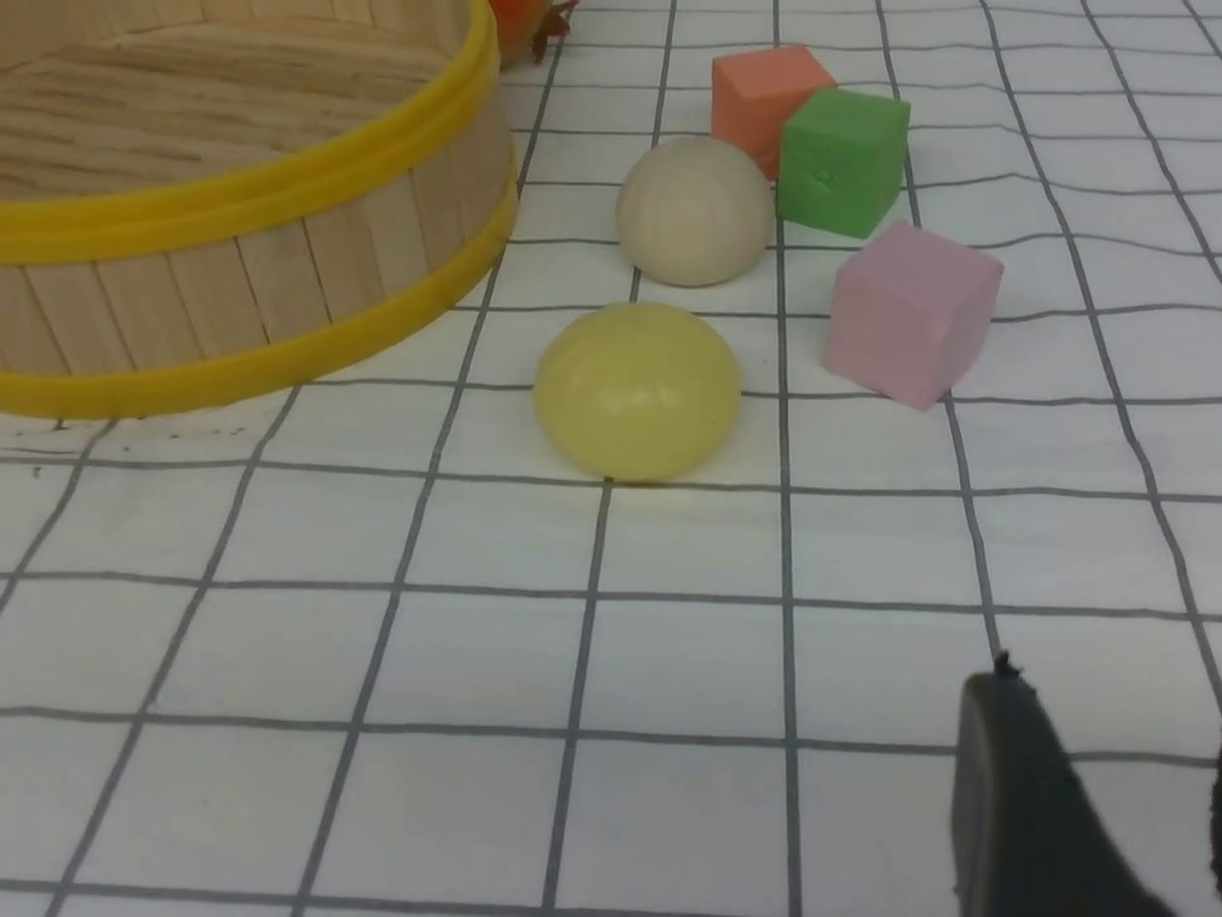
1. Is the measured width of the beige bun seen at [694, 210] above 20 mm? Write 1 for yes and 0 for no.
1
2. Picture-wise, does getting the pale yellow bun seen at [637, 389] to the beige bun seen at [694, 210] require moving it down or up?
up
